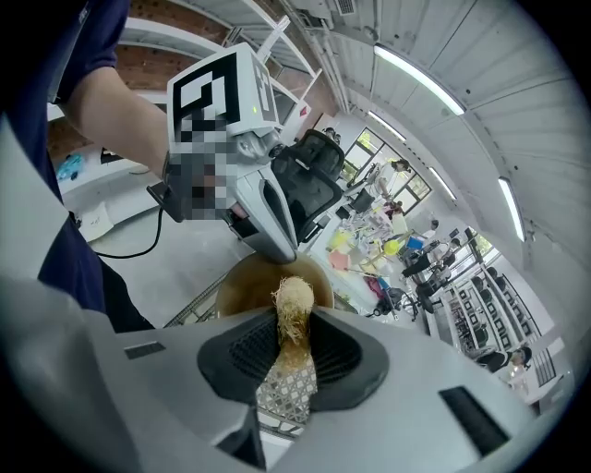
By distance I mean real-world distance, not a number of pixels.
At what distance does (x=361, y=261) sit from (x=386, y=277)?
0.253 metres

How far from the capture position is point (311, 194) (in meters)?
0.799

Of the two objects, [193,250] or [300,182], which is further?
[193,250]

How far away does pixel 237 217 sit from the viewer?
11.3 centimetres

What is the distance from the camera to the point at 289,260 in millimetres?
147

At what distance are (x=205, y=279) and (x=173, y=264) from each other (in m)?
0.285

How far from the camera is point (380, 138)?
364.8 cm

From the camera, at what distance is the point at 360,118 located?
139.21 inches

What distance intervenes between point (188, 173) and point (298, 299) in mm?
116

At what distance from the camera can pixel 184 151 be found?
0.067m

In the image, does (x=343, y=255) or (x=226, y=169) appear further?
(x=343, y=255)

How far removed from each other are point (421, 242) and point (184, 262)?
156.1cm

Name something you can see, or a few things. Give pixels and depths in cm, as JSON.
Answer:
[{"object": "scrubber", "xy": [294, 302], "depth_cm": 9.2}, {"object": "bowl", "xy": [242, 281], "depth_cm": 13.9}]

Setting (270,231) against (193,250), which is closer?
(270,231)

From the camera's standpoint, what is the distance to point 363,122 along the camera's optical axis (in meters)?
3.566

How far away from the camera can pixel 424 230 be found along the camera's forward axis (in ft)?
13.012

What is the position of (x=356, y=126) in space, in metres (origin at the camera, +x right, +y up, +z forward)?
(2.001, 3.607, 3.704)

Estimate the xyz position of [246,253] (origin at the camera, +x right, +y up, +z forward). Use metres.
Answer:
(-0.479, -0.174, 1.288)
